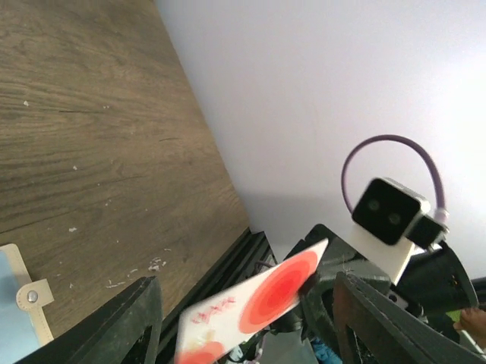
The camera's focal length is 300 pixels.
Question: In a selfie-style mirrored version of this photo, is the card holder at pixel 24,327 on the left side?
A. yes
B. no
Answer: B. no

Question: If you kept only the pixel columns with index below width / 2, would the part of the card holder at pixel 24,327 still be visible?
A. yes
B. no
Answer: A. yes

